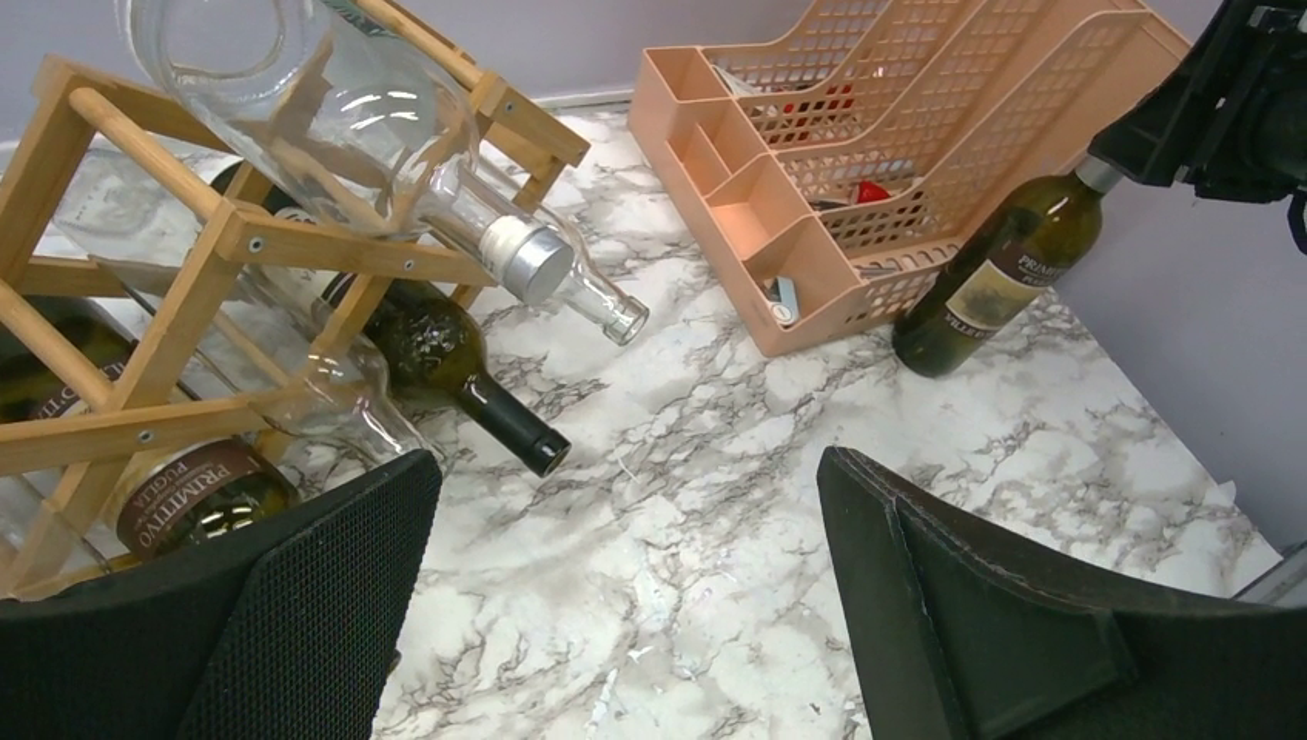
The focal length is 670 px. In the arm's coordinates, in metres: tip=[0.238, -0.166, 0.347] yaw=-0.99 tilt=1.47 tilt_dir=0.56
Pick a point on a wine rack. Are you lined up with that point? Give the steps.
Wine rack: pixel (93, 104)
Going straight down, the gripper lands at: (513, 700)
Error right in the picture ≈ -0.222 m
Error up in the picture ≈ 0.194 m
Picture right, in the arm's axes = (cos(yaw), sin(yaw)) = (cos(-0.99), sin(-0.99)) = (0.549, -0.836)
Picture up, in the arm's axes = (-sin(yaw), cos(yaw)) = (0.836, 0.549)
Move = error right · picture right + error up · picture up = -0.222 · (0.549, -0.836) + 0.194 · (0.836, 0.549) = (0.040, 0.292) m
Goal = tip + move = (0.238, -0.166) + (0.040, 0.292) = (0.278, 0.126) m
Distance to move = √(0.040² + 0.292²) = 0.295 m
Lined up (within 0.02 m)? 0.295 ≥ 0.02, so no
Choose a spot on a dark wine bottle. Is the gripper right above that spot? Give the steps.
Dark wine bottle: pixel (202, 489)
Going straight down, the gripper lands at: (513, 700)
Error right in the picture ≈ -0.170 m
Error up in the picture ≈ 0.073 m
Picture right, in the arm's axes = (cos(yaw), sin(yaw)) = (cos(-0.99), sin(-0.99)) = (0.549, -0.836)
Picture up, in the arm's axes = (-sin(yaw), cos(yaw)) = (0.836, 0.549)
Move = error right · picture right + error up · picture up = -0.170 · (0.549, -0.836) + 0.073 · (0.836, 0.549) = (-0.032, 0.182) m
Goal = tip + move = (0.238, -0.166) + (-0.032, 0.182) = (0.206, 0.016) m
Distance to move = √((-0.032)² + 0.182²) = 0.185 m
Lined up (within 0.02 m)? 0.185 ≥ 0.02, so no
